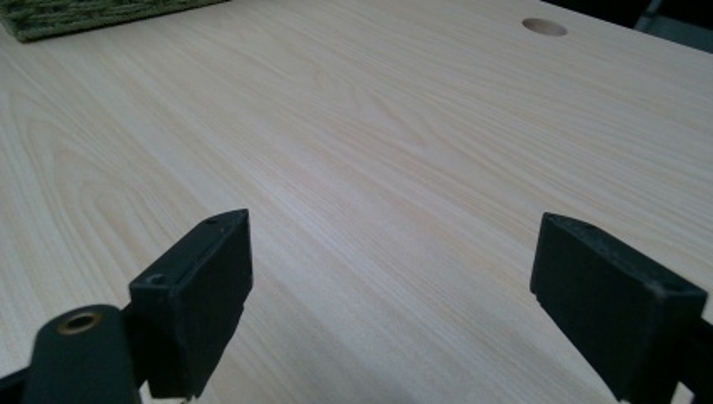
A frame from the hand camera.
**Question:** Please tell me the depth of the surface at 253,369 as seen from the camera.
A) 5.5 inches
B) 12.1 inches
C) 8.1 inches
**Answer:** A

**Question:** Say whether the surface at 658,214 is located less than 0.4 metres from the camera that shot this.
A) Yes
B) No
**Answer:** A

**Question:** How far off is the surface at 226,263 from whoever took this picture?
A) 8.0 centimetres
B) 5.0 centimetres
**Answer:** A

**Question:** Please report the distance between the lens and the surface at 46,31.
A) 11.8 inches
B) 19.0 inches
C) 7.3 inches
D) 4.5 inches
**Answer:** A

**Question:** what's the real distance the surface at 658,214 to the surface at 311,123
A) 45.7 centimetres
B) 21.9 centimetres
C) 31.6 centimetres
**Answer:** B

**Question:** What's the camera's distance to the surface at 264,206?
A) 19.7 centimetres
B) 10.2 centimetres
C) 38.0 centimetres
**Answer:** A

